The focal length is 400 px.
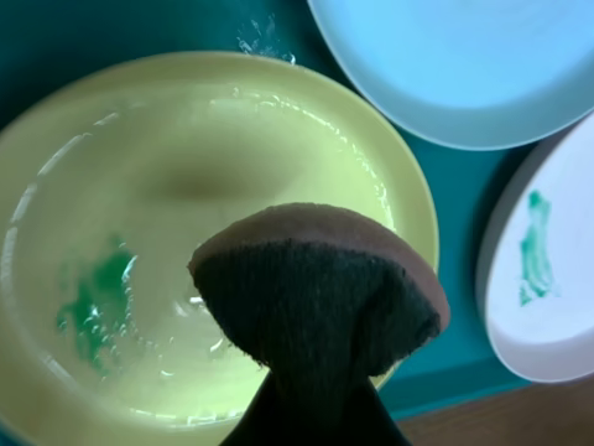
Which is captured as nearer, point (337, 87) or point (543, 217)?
point (337, 87)

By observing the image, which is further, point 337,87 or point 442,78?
point 442,78

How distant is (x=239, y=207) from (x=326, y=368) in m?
0.107

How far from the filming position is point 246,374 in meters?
0.201

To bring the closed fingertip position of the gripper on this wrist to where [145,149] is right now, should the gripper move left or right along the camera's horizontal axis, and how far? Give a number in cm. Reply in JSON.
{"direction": "left", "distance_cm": 5.9}

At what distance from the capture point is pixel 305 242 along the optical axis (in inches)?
2.83

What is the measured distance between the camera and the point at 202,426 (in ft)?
0.663

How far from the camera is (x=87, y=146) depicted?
0.142m

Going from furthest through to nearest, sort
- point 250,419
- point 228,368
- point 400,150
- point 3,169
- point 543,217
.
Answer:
point 543,217 → point 228,368 → point 400,150 → point 3,169 → point 250,419

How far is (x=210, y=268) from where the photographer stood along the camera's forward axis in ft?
0.259

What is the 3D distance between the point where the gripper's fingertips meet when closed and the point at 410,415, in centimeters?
17.2

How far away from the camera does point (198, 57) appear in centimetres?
13.3

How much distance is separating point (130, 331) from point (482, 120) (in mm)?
179

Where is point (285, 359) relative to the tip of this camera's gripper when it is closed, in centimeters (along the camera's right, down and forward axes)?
(-0.6, -1.1, -2.6)

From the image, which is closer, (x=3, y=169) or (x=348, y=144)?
(x=3, y=169)

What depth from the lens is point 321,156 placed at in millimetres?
165

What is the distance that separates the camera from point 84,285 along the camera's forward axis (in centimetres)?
16.2

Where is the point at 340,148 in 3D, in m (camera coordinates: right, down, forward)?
(0.018, -0.031, 0.164)

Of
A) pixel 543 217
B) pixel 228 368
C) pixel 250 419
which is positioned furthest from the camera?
pixel 543 217

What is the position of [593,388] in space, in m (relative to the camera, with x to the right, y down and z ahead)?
(0.239, 0.133, 0.309)

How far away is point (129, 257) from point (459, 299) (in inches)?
6.88

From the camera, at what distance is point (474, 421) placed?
278 millimetres

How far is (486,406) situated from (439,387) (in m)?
0.063

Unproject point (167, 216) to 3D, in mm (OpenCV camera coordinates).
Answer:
(-51, -3, 161)

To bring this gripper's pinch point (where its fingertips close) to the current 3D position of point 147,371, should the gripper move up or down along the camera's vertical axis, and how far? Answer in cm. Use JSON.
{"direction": "down", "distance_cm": 3.3}

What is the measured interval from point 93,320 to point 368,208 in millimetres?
125

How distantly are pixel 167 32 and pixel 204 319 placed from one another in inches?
4.60
